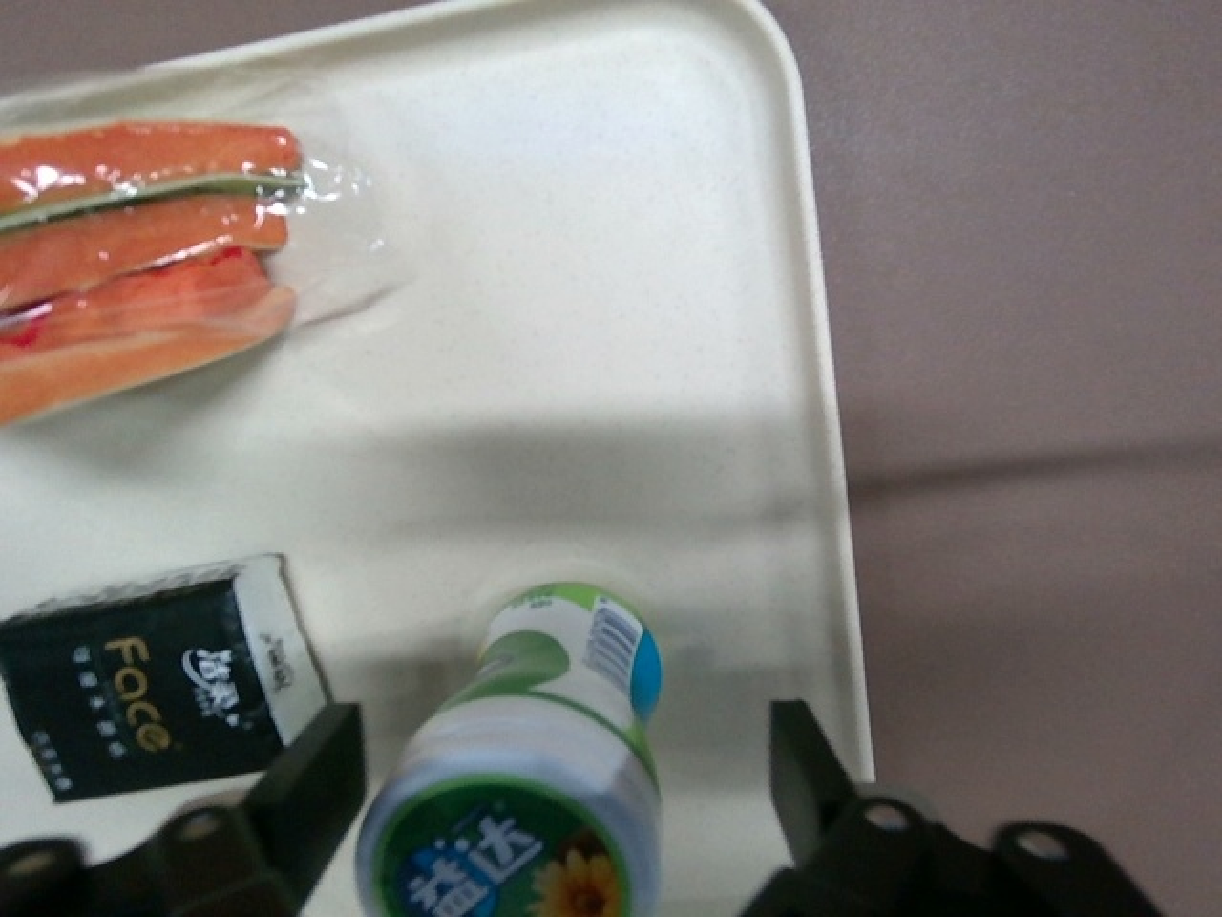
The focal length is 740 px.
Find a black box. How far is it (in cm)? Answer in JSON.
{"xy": [155, 698], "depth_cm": 18.5}
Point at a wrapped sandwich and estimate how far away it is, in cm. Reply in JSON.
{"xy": [134, 232], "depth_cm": 14.6}
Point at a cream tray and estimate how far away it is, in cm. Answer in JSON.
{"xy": [629, 287], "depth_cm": 18.4}
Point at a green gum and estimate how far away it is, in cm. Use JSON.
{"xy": [545, 782], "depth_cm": 12.0}
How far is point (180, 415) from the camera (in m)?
0.200
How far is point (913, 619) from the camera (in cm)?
19.8
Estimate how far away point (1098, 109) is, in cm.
17.0
